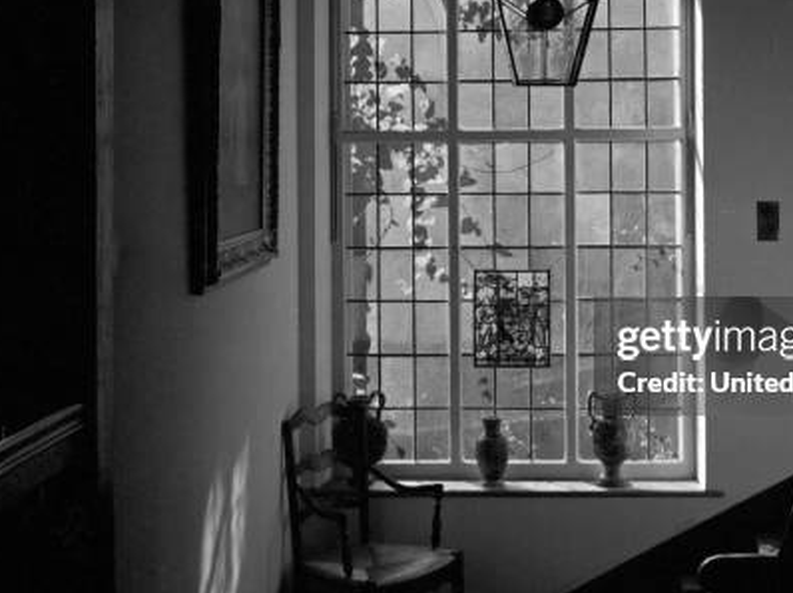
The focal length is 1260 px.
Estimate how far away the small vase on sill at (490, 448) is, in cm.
576.6
